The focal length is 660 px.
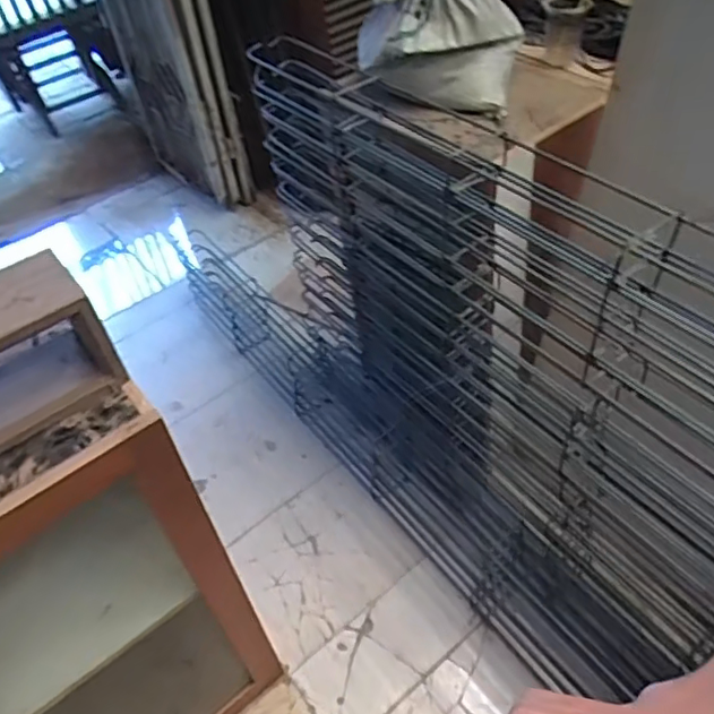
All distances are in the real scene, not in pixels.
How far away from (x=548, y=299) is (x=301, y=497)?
3.061 feet

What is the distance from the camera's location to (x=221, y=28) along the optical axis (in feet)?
7.78

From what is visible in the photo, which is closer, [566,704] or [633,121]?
[566,704]

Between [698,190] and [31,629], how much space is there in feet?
4.12

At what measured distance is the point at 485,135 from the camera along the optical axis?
46.27 inches

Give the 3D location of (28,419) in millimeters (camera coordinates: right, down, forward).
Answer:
(-412, 77, 844)

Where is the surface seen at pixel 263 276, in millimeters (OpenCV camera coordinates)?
(-359, -310, 2517)

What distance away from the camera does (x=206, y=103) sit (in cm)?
251.9

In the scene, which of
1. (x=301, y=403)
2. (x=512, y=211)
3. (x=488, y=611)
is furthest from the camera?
(x=301, y=403)

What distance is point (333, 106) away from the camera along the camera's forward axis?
1.28 metres

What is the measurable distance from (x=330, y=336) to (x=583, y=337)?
2.970ft

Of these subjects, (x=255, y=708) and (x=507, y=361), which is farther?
(x=255, y=708)

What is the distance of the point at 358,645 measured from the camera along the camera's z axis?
1.53m

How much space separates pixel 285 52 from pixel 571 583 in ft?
4.14

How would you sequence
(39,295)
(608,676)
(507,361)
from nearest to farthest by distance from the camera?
1. (39,295)
2. (507,361)
3. (608,676)

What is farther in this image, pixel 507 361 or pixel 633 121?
pixel 507 361

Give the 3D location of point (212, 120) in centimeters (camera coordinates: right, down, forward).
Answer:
(-57.2, -93.6, 256.3)

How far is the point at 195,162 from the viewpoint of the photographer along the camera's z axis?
2.78 meters

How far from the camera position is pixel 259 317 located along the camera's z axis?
6.841 ft

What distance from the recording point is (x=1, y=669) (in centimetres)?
105.9

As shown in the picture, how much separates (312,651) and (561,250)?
1042 millimetres

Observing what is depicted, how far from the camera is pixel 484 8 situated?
1195 mm

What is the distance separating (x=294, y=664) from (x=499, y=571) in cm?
49.7
